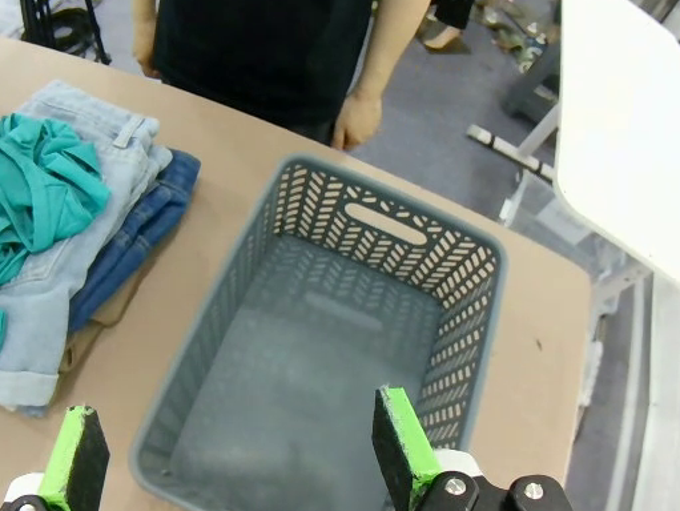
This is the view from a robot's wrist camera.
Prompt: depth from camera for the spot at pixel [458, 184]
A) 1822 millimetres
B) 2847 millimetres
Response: A

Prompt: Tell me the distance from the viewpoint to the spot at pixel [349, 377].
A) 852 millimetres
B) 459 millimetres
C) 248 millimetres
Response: B

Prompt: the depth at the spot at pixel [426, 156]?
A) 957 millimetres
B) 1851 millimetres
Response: B

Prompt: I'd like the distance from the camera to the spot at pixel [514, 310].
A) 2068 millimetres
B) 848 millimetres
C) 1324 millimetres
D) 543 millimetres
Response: D

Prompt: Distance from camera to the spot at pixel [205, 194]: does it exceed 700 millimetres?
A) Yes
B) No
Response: B

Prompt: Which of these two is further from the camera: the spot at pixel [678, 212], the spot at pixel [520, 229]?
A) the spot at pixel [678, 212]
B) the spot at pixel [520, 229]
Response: B

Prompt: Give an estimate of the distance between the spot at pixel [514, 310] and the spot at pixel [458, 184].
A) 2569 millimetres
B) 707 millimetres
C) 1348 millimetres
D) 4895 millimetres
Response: C

